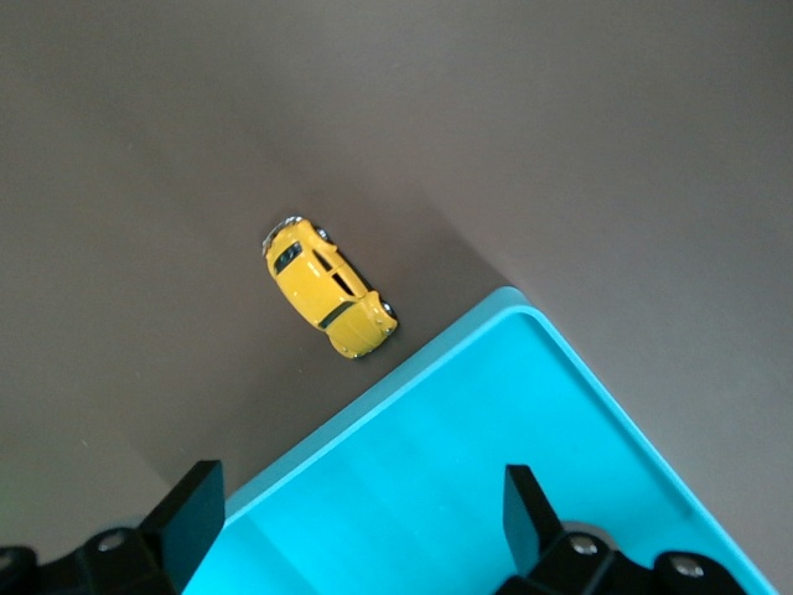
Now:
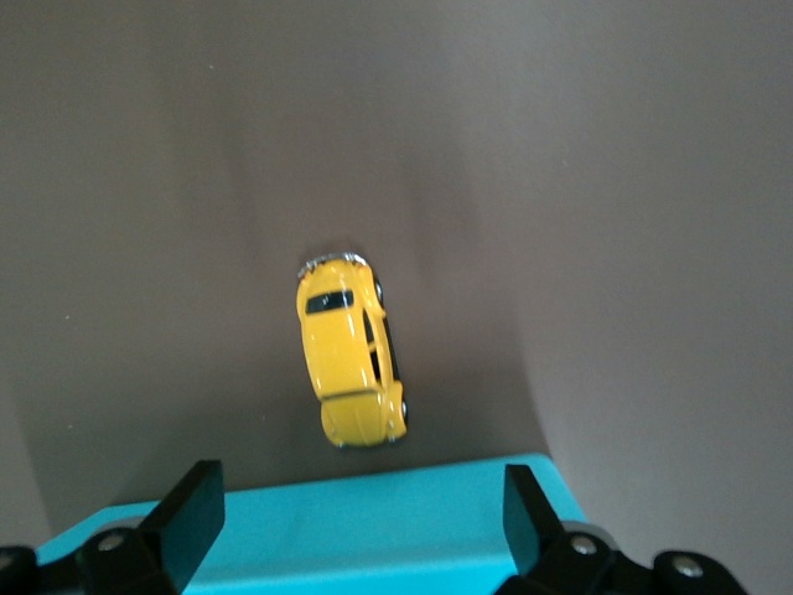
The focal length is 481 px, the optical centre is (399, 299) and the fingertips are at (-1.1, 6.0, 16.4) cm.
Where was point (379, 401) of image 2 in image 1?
[360, 308]
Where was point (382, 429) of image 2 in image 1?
[375, 328]
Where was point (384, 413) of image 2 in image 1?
[370, 315]
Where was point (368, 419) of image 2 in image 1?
[360, 325]
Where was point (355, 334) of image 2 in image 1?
[318, 272]
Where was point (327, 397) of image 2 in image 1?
[324, 325]
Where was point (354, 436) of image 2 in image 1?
[361, 344]
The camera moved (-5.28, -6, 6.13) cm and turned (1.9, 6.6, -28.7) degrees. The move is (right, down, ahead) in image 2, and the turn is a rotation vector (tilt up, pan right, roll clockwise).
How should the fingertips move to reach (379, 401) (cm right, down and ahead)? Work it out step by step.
Match in image 1: (360, 308)
Lens distortion: small
Corrected for the turn = (360, 308) rotated by (-1.9, -6.6, 28.7) degrees = (302, 290)
Shift in y = 290 − 401 = -111 px
Pixels from centre = 290 − 299 = -9 px
Depth = (focal length × move down − pixels from centre × move ahead) ÷ shift = (481 × (-6) − (-9) × 6.13) ÷ (-111) = (-2886 − (-55.17)) ÷ (-111) = -2830.83 ÷ (-111) = 25.5 cm
Right of the camera = (x − centre x) × depth ÷ focal length = (379 − 399) × 25.5 ÷ 481 = -1.1 cm
Down from the camera = (y − centre y) × depth ÷ focal length = (401 − 299) × 25.5 ÷ 481 = 5.4 cm
Offset = (right, down, depth) − fingertips = (-1.1, 5.4, 25.5) − (-1.1, 6.0, 16.4) = (0.0, -0.6, 9.1) cm
Between the fingers? no
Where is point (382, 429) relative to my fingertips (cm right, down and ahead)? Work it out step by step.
Match in image 1: (375, 328)
Lens distortion: small
Corrected for the turn = (375, 328) rotated by (-1.9, -6.6, 28.7) degrees = (306, 315)
Shift in y = 315 − 429 = -114 px
Pixels from centre = 315 − 299 = 16 px
Depth = (focal length × move down − pixels from centre × move ahead) ÷ shift = (481 × (-6) − 16 × 6.13) ÷ (-114) = (-2886 − 98.08) ÷ (-114) = -2984.08 ÷ (-114) = 26.2 cm
Right of the camera = (x − centre x) × depth ÷ focal length = (382 − 399) × 26.2 ÷ 481 = -0.9 cm
Down from the camera = (y − centre y) × depth ÷ focal length = (429 − 299) × 26.2 ÷ 481 = 7.1 cm
Offset = (right, down, depth) − fingertips = (-0.9, 7.1, 26.2) − (-1.1, 6.0, 16.4) = (0.2, 1.1, 9.8) cm
Between the fingers? no
